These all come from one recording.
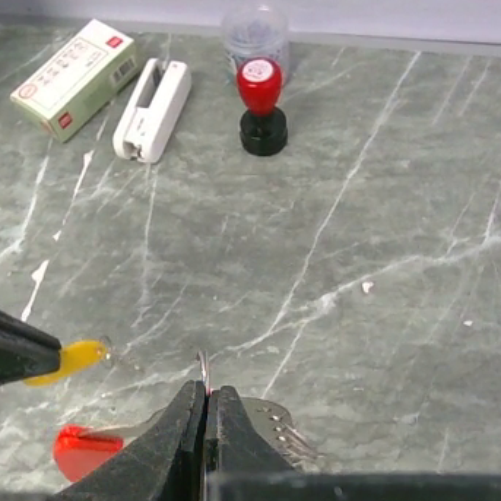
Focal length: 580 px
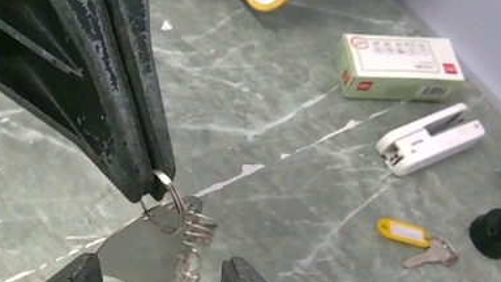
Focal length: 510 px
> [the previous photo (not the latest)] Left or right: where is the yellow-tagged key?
left
